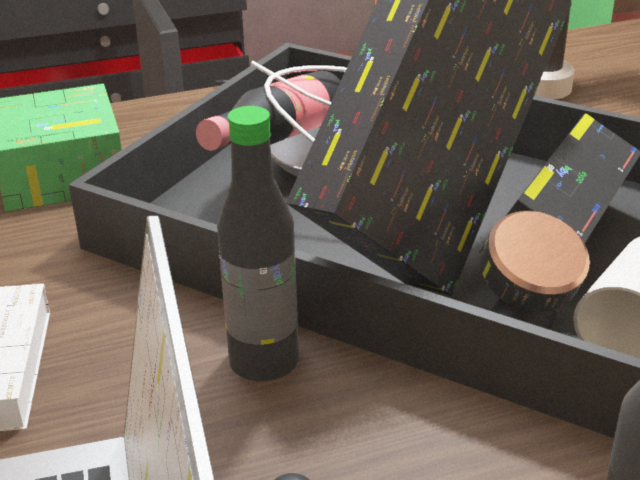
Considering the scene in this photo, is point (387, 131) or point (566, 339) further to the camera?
point (387, 131)

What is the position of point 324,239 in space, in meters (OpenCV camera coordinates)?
(0.005, -0.001, 0.985)

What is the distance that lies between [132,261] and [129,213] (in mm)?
57

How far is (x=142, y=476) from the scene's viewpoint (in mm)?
635

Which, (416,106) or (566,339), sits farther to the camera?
(416,106)

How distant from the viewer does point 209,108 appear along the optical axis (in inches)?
43.27

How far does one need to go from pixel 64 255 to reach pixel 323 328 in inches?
11.38

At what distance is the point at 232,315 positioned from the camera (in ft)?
2.580

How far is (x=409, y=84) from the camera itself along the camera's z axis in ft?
2.607

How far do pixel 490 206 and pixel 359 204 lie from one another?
0.968 ft

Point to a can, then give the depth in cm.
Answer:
(534, 261), 79.3 cm

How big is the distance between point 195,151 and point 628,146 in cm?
46.5

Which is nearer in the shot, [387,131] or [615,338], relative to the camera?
[387,131]

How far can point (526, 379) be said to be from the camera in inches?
30.28

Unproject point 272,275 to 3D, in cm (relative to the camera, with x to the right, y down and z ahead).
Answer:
(-3.7, 2.8, 75.7)

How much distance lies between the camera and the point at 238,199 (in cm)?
73.2

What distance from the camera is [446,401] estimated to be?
0.791 metres

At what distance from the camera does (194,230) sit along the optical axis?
2.892ft
